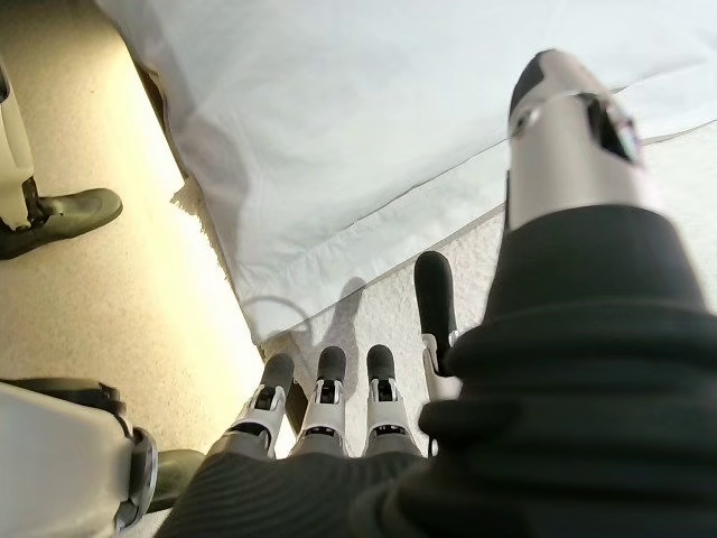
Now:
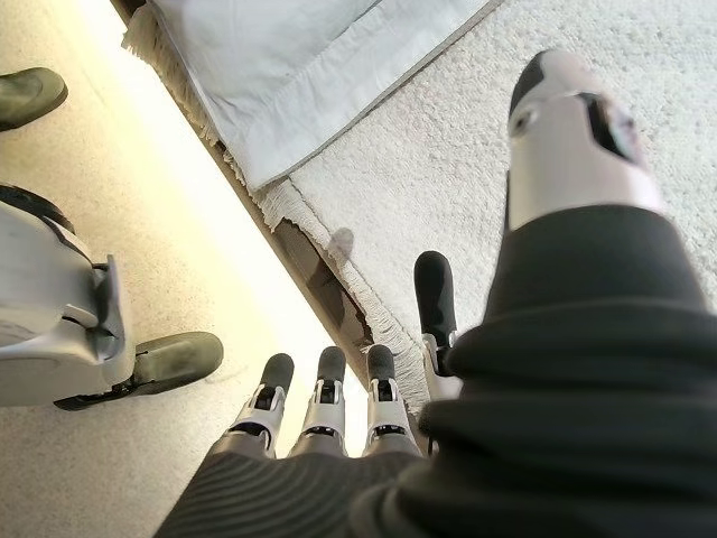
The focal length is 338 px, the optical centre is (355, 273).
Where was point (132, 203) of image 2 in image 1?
[155, 312]
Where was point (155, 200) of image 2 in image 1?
[176, 311]
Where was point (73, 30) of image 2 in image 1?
[138, 161]
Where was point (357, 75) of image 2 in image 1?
[358, 261]
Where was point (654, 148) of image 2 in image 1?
hidden
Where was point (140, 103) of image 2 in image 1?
[182, 224]
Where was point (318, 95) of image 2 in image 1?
[322, 274]
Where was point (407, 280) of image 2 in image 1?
hidden
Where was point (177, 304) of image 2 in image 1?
[175, 417]
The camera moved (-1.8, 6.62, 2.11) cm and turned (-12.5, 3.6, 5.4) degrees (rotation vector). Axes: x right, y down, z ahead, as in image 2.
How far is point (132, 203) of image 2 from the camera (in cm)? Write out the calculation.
In image 1: (155, 312)
Lens distortion: small
With the camera's turn undone = (155, 312) rotated by (12.5, -3.6, -5.4) degrees = (128, 258)
Disparity in y = 258 - 203 = 55 px
Pixels from centre = 258 - 273 = -15 px
Depth = (focal length * move down - pixels from centre * move ahead) / disparity = (338 * 6.62 - (-15) * 2.11) / 55 = (2237.56 - (-31.65)) / 55 = 2269.21 / 55 = 41.3 cm
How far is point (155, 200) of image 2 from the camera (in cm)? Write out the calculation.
In image 1: (176, 311)
Lens distortion: small
With the camera's turn undone = (176, 311) rotated by (12.5, -3.6, -5.4) degrees = (150, 255)
Disparity in y = 255 - 200 = 55 px
Pixels from centre = 255 - 273 = -18 px
Depth = (focal length * move down - pixels from centre * move ahead) / disparity = (338 * 6.62 - (-18) * 2.11) / 55 = (2237.56 - (-37.98)) / 55 = 2275.54 / 55 = 41.4 cm
